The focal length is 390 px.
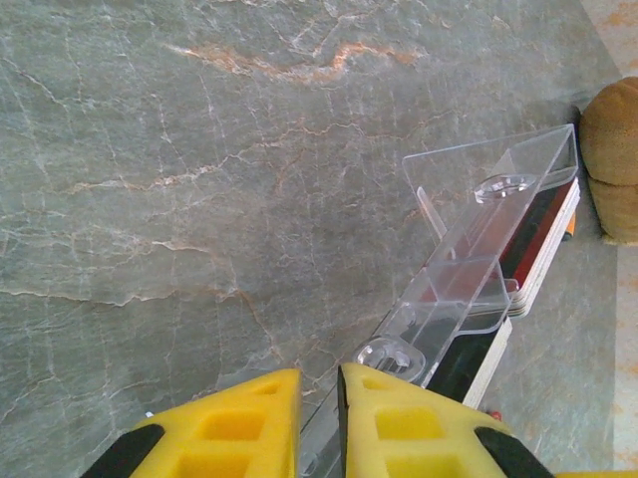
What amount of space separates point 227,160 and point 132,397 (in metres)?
0.102

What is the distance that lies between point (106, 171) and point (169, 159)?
0.080 ft

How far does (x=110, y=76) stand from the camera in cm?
14.1

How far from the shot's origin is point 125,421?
14.4cm

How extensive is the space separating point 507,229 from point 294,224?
0.319 feet

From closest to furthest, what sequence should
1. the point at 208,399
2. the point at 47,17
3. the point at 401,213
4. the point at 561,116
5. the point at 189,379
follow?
the point at 208,399, the point at 47,17, the point at 189,379, the point at 401,213, the point at 561,116

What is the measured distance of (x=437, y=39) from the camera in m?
0.285

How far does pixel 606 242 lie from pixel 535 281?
21.29 inches

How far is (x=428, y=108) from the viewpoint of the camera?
27.7cm

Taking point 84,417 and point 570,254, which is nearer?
point 84,417

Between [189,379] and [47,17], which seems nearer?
[47,17]

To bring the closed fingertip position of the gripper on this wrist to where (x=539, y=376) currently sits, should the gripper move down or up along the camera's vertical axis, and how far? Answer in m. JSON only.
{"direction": "down", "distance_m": 0.110}

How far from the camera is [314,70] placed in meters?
0.206

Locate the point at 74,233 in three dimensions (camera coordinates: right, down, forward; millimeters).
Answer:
(-82, -2, 134)

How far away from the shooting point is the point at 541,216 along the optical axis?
0.537 ft

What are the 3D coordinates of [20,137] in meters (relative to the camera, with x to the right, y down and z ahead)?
(-0.094, -0.033, 0.124)

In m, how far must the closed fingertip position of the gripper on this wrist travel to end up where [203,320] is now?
0.086

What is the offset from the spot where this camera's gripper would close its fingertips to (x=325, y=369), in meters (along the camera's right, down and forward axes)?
(0.005, 0.035, 0.116)

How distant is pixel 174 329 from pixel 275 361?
5.4cm

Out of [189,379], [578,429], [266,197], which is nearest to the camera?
[189,379]

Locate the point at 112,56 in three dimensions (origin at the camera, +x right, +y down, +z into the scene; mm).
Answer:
(-74, -67, 142)

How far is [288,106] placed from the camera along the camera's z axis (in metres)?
0.195

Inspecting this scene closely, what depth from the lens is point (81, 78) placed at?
0.444ft

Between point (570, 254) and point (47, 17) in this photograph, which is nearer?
point (47, 17)

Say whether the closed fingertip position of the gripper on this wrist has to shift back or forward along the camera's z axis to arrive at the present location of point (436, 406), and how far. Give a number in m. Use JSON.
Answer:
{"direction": "back", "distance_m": 0.024}

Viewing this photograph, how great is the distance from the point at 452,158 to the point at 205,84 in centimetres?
20.0

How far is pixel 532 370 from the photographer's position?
399 millimetres
